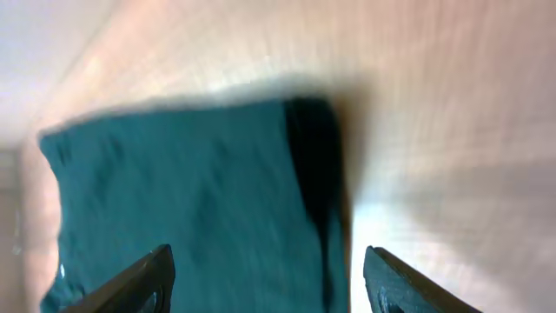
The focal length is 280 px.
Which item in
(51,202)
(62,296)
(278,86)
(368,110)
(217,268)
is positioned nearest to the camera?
(368,110)

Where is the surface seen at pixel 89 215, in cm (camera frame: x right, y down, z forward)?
(-26.0, 8.3, 38.9)

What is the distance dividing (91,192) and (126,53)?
200 mm

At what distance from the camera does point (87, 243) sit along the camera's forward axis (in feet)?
1.299

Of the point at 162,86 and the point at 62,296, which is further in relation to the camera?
the point at 62,296

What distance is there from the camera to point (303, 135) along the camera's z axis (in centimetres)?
16.0

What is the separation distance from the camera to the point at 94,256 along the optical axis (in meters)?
0.381

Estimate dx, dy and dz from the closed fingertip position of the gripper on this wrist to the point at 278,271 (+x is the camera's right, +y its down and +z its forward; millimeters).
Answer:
(2, 37, 80)

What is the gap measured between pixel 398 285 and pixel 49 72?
1.721ft

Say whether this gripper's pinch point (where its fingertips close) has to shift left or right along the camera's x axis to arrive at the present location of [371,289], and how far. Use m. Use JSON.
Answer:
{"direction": "right", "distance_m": 0.031}

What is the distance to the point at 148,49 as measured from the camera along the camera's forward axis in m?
0.269

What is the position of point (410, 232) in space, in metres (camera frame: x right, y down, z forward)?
(0.060, 0.034, 0.125)

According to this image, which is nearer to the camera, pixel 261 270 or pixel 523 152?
pixel 523 152

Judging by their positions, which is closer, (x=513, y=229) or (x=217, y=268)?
(x=513, y=229)

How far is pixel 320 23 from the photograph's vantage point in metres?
0.151

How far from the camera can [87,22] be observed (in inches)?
12.58

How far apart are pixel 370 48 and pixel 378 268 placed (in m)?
0.100

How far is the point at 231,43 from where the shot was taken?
0.195 m

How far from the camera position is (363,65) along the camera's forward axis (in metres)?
0.137

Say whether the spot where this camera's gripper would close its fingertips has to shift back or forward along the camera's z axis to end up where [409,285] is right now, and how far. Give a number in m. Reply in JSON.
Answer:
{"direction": "back", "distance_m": 0.029}

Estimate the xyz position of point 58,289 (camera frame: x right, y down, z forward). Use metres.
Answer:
(-0.360, 0.223, 0.463)

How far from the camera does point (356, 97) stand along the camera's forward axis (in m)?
0.139

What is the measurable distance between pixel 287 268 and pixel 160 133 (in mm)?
170

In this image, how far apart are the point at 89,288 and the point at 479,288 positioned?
0.468 metres

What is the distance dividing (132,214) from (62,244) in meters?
0.260

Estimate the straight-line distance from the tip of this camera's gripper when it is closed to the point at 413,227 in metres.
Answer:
0.068

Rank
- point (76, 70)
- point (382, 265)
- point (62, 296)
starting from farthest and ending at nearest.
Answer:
point (62, 296), point (76, 70), point (382, 265)
